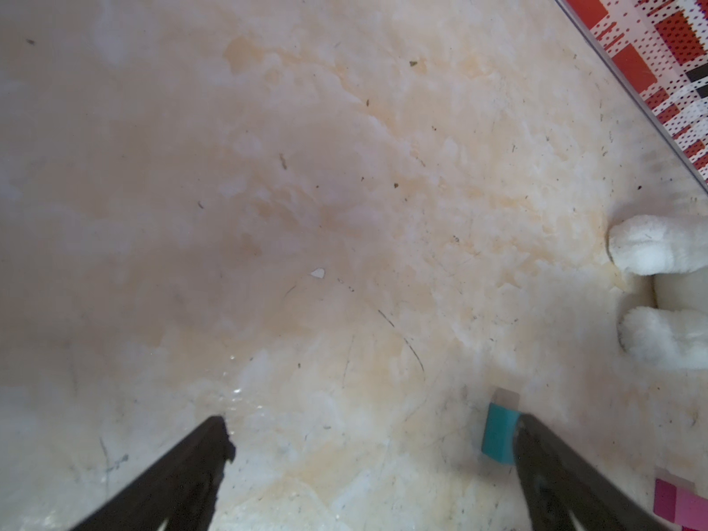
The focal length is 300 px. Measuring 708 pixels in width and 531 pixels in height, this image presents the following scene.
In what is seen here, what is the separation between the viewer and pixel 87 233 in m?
0.12

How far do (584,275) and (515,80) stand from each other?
0.548 feet

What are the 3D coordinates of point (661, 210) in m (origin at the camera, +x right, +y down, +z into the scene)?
(0.357, -0.059, 0.328)

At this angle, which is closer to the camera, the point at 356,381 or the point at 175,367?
the point at 175,367

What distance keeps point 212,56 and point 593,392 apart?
351 millimetres

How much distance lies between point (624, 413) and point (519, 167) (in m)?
0.23

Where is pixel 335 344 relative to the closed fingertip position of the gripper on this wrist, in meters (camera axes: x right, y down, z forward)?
(-0.014, -0.010, 0.064)

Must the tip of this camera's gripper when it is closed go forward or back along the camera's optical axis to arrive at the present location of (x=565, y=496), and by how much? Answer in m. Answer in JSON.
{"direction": "back", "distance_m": 0.027}

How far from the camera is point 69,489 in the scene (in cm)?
11.5

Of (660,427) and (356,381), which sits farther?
(660,427)

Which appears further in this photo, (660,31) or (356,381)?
(660,31)

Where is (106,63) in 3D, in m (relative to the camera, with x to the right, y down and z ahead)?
(-0.104, -0.080, 0.129)

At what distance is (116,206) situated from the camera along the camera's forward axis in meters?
0.13

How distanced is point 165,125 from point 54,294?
77 mm

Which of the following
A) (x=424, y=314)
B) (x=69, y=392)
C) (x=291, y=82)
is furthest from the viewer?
(x=424, y=314)

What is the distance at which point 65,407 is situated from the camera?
11.6 centimetres

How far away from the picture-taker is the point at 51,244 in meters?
0.12

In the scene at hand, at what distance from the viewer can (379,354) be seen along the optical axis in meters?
0.17

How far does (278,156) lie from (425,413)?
160mm

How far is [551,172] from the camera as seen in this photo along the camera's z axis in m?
0.25

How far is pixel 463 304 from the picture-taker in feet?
0.65

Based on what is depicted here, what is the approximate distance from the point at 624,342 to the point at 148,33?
40.0 cm

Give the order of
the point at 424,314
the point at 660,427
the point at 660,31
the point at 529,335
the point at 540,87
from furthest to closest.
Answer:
the point at 660,31 > the point at 660,427 > the point at 540,87 > the point at 529,335 > the point at 424,314

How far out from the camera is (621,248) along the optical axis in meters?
0.26

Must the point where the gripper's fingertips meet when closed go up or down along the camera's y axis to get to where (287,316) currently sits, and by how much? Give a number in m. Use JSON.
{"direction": "up", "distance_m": 0.026}

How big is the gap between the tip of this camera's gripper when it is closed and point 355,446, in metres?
0.08

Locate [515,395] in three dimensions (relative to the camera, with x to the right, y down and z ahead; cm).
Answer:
(11.6, 8.8, 21.0)
